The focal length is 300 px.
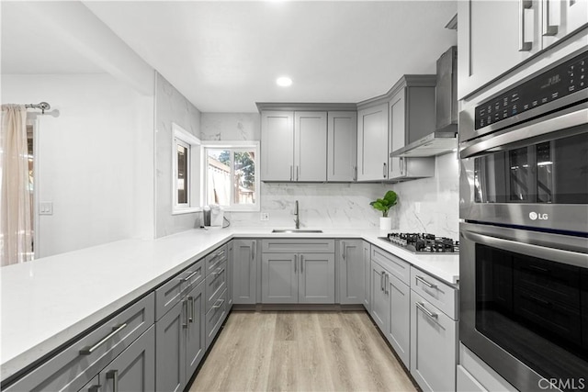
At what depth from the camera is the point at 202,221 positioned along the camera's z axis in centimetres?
385

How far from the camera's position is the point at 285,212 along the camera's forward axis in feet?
13.0

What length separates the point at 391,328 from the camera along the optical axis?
7.68ft

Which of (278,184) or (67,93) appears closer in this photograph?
(67,93)

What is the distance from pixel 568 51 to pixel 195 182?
3.76m

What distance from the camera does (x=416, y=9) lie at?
177cm

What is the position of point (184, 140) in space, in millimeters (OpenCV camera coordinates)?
(-1338, -683, 3596)

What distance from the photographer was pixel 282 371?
7.07ft

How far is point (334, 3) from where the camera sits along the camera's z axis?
172 cm

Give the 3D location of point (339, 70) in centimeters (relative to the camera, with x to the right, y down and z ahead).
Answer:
(40, -111, 261)

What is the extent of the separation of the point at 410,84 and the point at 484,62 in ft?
5.84

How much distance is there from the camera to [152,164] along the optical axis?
2.66 m

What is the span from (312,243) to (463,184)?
2.18 meters

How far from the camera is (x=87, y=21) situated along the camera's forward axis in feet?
6.08

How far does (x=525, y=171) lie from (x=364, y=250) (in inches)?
92.7

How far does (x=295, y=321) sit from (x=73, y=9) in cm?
302

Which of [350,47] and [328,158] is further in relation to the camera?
[328,158]

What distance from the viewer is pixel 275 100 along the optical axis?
349 centimetres

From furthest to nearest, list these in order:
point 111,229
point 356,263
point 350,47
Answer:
point 356,263, point 111,229, point 350,47

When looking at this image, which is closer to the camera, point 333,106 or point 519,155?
point 519,155

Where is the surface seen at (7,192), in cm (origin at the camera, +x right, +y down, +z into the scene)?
(-253, -3, 261)

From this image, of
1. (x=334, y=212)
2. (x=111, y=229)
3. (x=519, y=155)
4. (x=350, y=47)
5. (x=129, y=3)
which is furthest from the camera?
(x=334, y=212)

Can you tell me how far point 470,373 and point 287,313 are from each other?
7.31 ft
